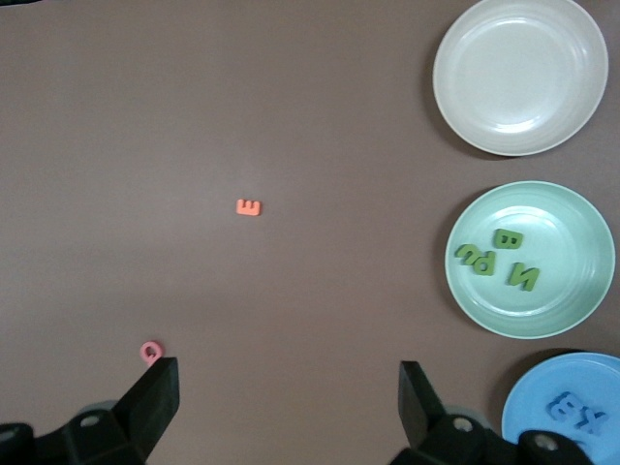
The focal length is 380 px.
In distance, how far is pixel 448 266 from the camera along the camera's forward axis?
476 mm

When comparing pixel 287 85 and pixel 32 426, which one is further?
pixel 32 426

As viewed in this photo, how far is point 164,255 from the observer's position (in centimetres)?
55.9

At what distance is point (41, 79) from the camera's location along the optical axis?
0.568 m

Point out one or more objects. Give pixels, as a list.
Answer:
- pink letter (150,352)

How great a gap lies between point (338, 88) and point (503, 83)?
210 millimetres

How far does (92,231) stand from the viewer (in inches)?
22.55

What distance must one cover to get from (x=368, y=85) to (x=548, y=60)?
223 millimetres

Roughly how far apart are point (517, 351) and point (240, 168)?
45.2 cm

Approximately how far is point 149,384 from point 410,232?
0.427 meters

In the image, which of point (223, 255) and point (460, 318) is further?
point (223, 255)

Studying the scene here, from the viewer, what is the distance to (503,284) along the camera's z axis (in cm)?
48.8

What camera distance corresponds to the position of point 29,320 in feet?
1.965

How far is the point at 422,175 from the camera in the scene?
499 millimetres

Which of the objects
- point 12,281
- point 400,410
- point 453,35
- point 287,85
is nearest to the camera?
point 400,410

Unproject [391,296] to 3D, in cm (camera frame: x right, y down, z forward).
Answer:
(10.8, 8.3, 51.5)

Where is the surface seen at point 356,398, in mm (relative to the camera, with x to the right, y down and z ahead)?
(62, 230, 531)

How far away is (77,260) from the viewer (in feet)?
1.902
